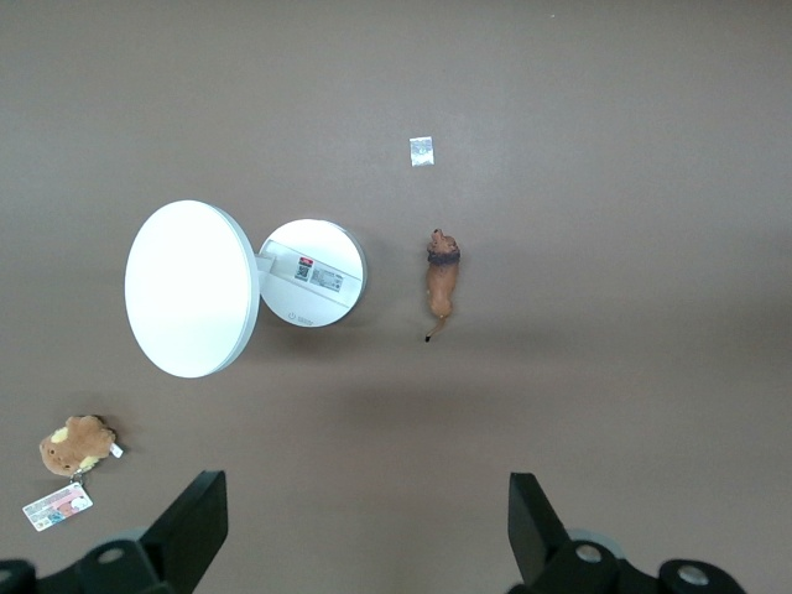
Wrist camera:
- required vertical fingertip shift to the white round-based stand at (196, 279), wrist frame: 64mm up
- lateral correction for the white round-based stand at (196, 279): left
